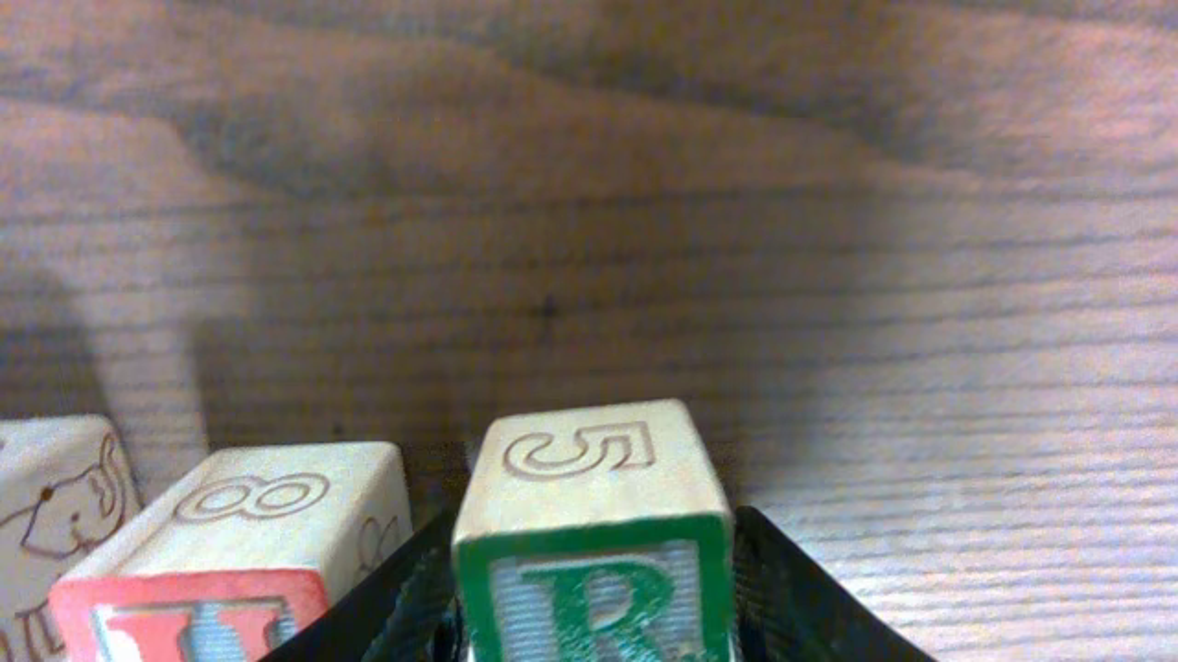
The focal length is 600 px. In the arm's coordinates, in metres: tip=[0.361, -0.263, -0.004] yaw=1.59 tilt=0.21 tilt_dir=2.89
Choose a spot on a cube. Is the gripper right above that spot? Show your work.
Cube: pixel (595, 517)
Going straight down, the gripper lands at: (587, 542)
Gap right in the image ≈ -0.001 m
Gap up in the image ≈ 0.019 m
Image right, in the arm's axes = (cos(yaw), sin(yaw)) = (cos(1.59), sin(1.59)) = (-0.019, 1.000)
Image up, in the arm's axes = (-sin(yaw), cos(yaw)) = (-1.000, -0.019)
Move = gap right * image right + gap up * image up = -0.001 * (-0.019, 1.000) + 0.019 * (-1.000, -0.019) = (-0.019, -0.001) m
Target = tip + move = (0.361, -0.263) + (-0.019, -0.001) = (0.342, -0.264) m
Length of the move = sqrt((-0.019)^2 + (-0.001)^2) = 0.019 m
Lined up (within 0.02 m)? 0.019 < 0.02, so yes
